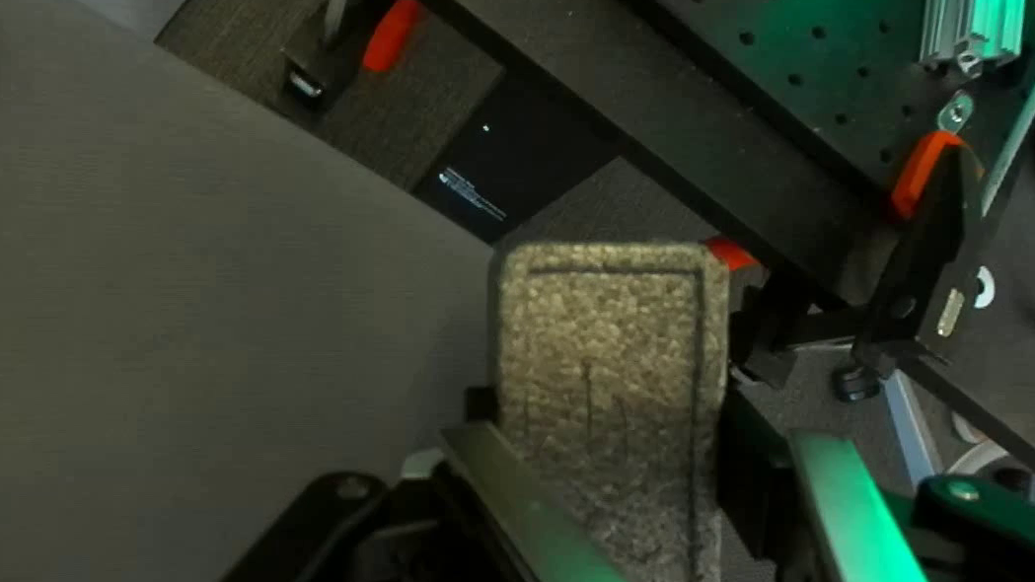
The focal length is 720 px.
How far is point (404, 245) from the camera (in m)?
0.23
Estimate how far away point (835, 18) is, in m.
0.29
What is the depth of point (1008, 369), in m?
0.31
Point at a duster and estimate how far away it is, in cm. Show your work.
Pixel: (611, 366)
Edge pixels: (497, 413), (718, 417)
Size in pixels = sqrt((718 - 497)^2 + (417 - 413)^2) = 221 px
True size: about 4.8 cm
Depth = focal length * true size / size in pixels = 720 * 4.8 / 221 = 15.6 cm
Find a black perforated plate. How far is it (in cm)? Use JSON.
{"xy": [775, 100], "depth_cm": 28.0}
